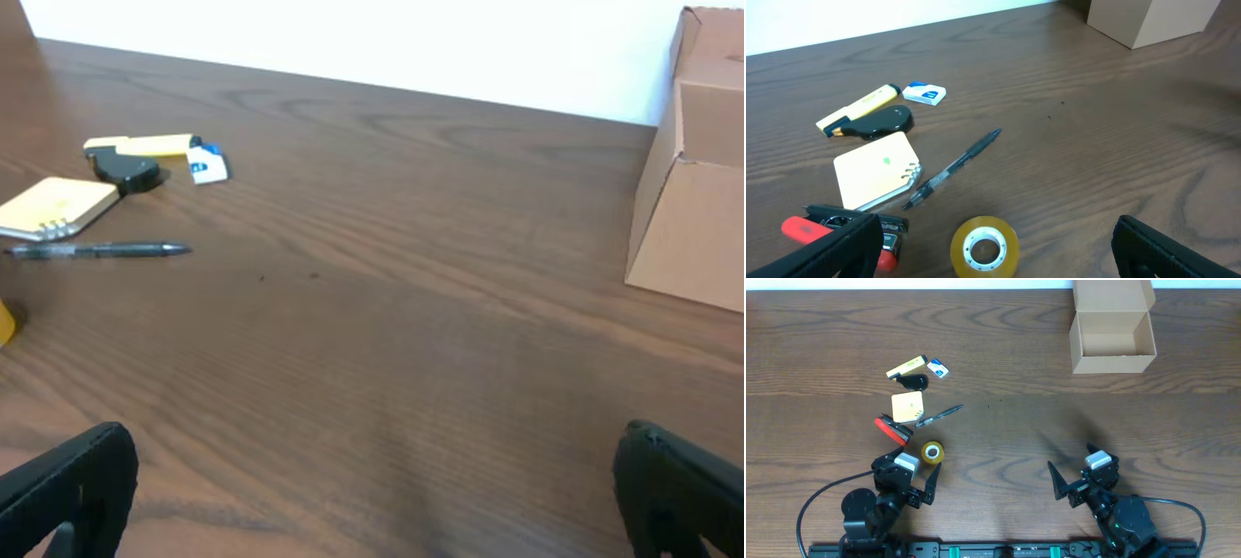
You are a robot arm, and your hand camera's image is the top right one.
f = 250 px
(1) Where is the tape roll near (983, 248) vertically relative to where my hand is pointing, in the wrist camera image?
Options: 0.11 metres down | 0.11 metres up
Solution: 0.11 metres down
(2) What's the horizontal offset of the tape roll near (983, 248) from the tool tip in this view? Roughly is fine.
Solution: 0.01 metres to the left
